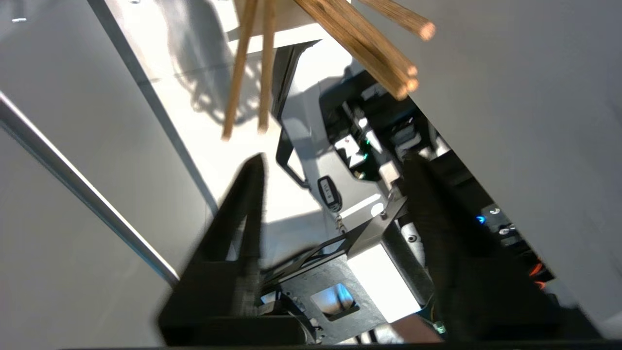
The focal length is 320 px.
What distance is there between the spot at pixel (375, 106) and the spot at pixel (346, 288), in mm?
Approximately 429 mm.
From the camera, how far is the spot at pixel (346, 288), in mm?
Approximately 439 mm.
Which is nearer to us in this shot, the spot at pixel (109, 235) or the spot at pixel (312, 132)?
The spot at pixel (109, 235).
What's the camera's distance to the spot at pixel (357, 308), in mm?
Approximately 452 mm.
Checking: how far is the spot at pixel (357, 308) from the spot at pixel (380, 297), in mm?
Approximately 39 mm.
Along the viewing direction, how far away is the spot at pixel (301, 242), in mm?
Approximately 1457 mm.
